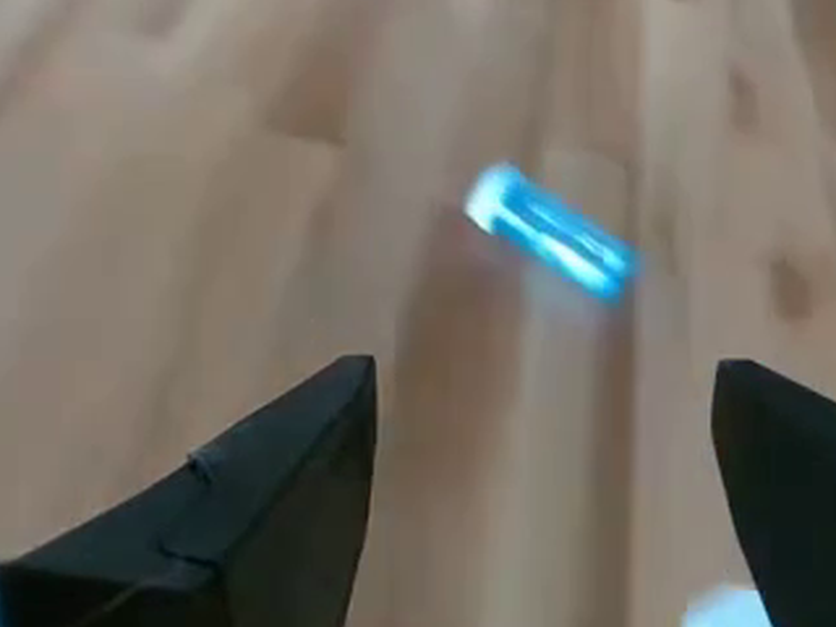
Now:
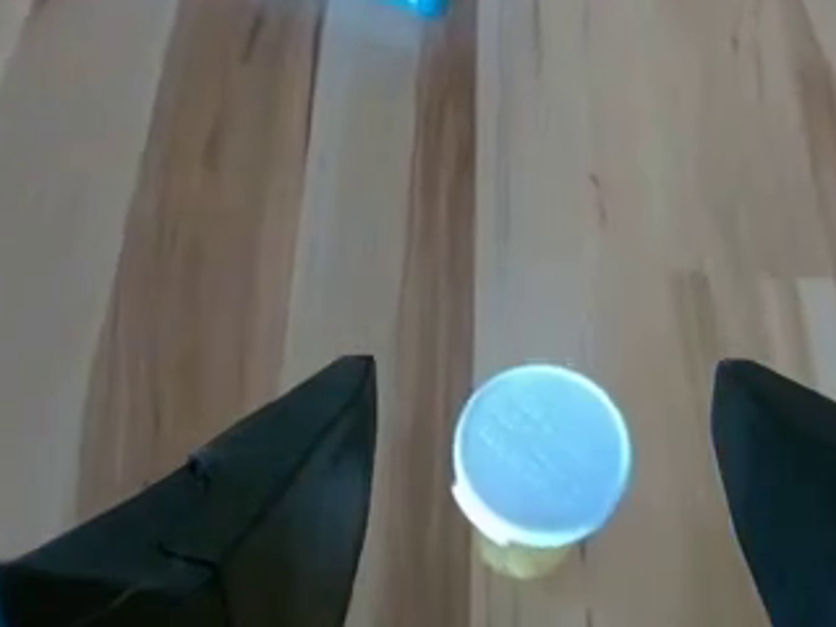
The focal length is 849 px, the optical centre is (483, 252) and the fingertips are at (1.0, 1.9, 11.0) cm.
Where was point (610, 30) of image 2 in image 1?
[733, 338]
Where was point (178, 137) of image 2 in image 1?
[415, 357]
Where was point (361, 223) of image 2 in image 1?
[552, 454]
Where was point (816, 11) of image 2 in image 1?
out of view
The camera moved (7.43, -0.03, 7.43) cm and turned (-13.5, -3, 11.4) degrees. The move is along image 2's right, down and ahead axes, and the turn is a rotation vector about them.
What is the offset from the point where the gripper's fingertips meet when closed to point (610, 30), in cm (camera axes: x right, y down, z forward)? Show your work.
Match in image 1: (733, 338)
Lens distortion: small
Corrected for the turn = (733, 338) rotated by (13.5, 3, -11.4) degrees = (777, 81)
Disparity in x = 777 - 610 = 167 px
Pixels from centre = 777 - 483 = 294 px
Depth = (focal length * move right - pixels from centre * move ahead) / disparity = (849 * 7.43 - 294 * 7.43) / 167 = (6308.07 - 2184.42) / 167 = 4123.65 / 167 = 24.7 cm
Right of the camera = (x - centre x) * depth / focal length = (610 - 483) * 24.7 / 849 = 3.7 cm
Down from the camera = (y - centre y) * depth / focal length = (30 - 252) * 24.7 / 849 = -6.5 cm
Offset = (right, down, depth) - fingertips = (3.7, -6.5, 24.7) - (1.0, 1.9, 11.0) = (2.7, -8.4, 13.7) cm
Would the fingertips close on that exact spot? no
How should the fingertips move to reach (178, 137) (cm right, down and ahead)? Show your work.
Match in image 1: (415, 357)
Lens distortion: small
Corrected for the turn = (415, 357) rotated by (13.5, 3, -11.4) degrees = (462, 164)
Disparity in x = 462 - 178 = 284 px
Pixels from centre = 462 - 483 = -21 px
Depth = (focal length * move right - pixels from centre * move ahead) / disparity = (849 * 7.43 - (-21) * 7.43) / 284 = (6308.07 - (-156.03)) / 284 = 6464.1 / 284 = 22.8 cm
Right of the camera = (x - centre x) * depth / focal length = (178 - 483) * 22.8 / 849 = -8.2 cm
Down from the camera = (y - centre y) * depth / focal length = (137 - 252) * 22.8 / 849 = -3.1 cm
Offset = (right, down, depth) - fingertips = (-8.2, -3.1, 22.8) - (1.0, 1.9, 11.0) = (-9.2, -5.0, 11.8) cm
Would the fingertips close on that exact spot? no
